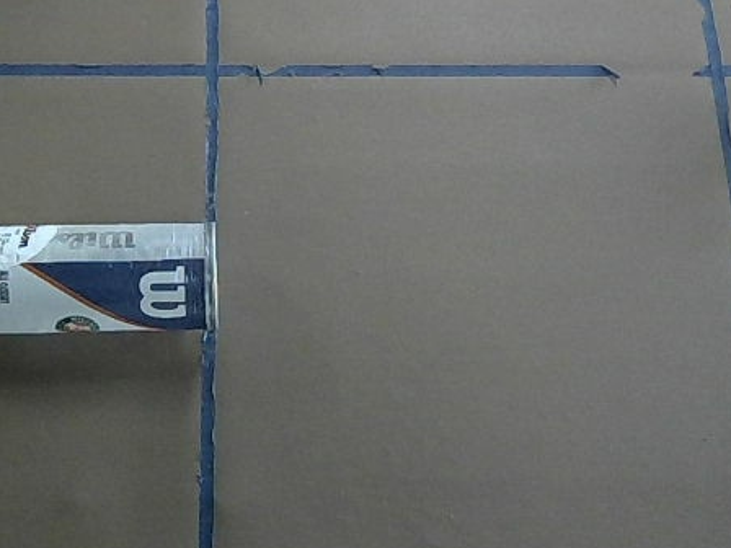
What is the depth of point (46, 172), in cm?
86.7
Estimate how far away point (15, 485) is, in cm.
78.8
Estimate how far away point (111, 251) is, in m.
0.770
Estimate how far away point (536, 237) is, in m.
0.854
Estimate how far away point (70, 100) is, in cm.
88.9
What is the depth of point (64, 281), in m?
0.759
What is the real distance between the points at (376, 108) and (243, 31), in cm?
12.2
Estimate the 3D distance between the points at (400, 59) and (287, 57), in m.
0.089
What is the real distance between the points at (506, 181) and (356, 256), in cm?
12.9
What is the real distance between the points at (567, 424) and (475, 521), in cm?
9.3
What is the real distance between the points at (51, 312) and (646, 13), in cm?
53.2
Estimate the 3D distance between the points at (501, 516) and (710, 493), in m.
0.145
